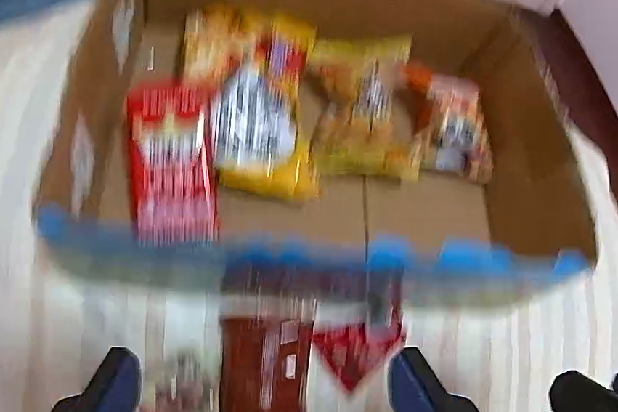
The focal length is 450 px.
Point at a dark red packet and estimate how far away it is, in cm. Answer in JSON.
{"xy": [263, 374], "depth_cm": 28.6}
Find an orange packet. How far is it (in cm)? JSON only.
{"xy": [456, 127], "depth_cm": 32.8}
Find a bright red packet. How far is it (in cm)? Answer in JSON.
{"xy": [354, 352], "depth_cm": 29.9}
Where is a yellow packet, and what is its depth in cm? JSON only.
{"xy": [260, 120], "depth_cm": 30.7}
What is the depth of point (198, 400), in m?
0.276
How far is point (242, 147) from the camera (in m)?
0.305
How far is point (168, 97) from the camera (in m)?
0.294
